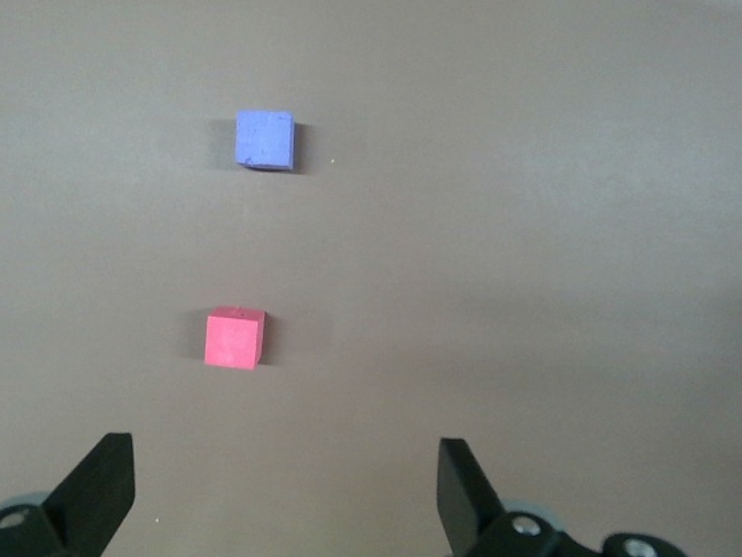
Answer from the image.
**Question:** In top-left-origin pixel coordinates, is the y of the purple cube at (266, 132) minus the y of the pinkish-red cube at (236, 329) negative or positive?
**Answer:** negative

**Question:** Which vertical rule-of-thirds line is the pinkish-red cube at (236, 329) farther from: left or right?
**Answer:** right

